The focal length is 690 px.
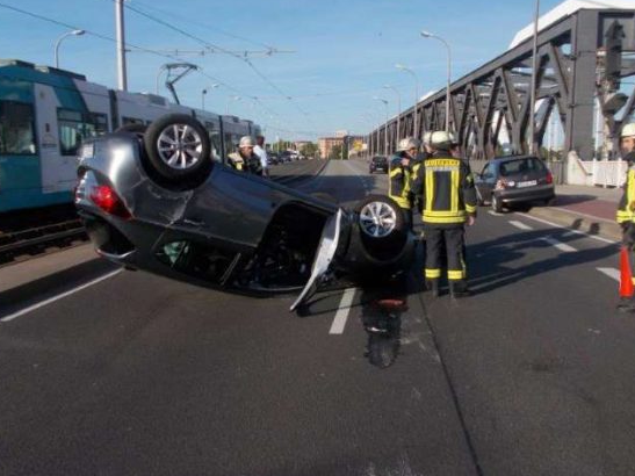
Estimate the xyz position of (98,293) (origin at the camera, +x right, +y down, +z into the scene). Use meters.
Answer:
(-2.64, 0.66, 8.45)

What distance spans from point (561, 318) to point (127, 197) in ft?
13.8

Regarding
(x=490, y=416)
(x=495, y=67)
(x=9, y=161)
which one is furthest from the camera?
(x=495, y=67)

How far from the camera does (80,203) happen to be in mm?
6000

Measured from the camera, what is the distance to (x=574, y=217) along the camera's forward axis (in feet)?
52.2

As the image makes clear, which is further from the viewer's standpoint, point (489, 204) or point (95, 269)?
point (489, 204)

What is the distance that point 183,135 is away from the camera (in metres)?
5.88

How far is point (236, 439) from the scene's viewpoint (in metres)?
4.02

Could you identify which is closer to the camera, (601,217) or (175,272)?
(175,272)

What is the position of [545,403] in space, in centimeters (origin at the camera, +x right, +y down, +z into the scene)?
(148, 108, 445)

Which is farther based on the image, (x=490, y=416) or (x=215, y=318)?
(x=215, y=318)

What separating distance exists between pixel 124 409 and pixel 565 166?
93.1 feet

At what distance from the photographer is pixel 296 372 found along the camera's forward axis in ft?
17.2

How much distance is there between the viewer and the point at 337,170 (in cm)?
7004

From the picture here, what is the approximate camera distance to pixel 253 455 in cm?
380

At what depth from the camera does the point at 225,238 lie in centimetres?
611

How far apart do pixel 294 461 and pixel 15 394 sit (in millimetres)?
2311

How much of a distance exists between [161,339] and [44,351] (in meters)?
0.96

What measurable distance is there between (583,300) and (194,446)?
5143 millimetres

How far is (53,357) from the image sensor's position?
5.77 m

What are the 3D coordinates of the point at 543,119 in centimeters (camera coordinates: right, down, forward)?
(1642, -863, 4930)

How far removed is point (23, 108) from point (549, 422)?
1244 centimetres

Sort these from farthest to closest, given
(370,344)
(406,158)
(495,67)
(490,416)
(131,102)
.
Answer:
(495,67) > (131,102) > (406,158) > (370,344) > (490,416)
